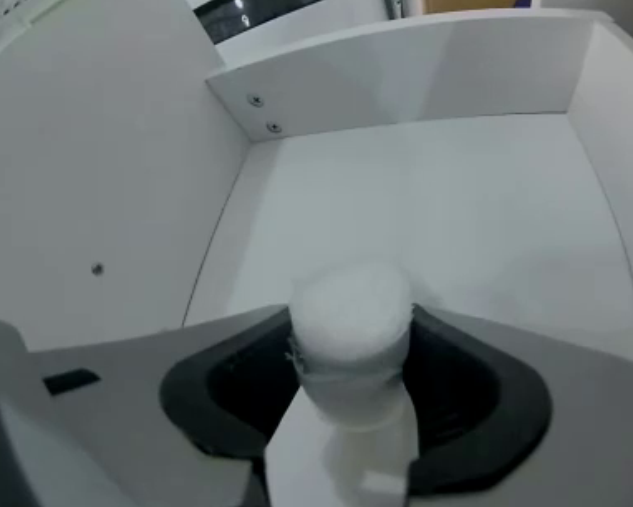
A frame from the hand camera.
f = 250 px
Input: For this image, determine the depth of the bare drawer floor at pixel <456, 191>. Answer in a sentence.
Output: Measured from the camera, the bare drawer floor at pixel <456, 191> is 13.5 cm away.
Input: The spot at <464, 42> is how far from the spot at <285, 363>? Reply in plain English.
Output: Straight-line distance, the spot at <285, 363> to the spot at <464, 42>: 18.6 cm.
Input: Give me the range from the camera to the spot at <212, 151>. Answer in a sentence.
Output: The estimated depth of the spot at <212, 151> from the camera is 19.9 cm.
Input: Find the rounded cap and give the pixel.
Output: <350, 318>
